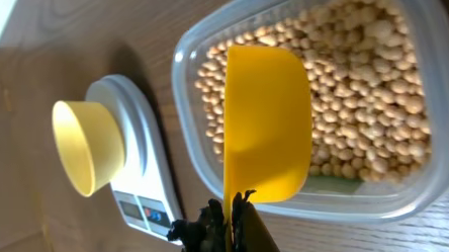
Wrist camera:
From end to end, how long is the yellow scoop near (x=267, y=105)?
56 millimeters
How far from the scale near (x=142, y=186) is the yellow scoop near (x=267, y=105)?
337 millimeters
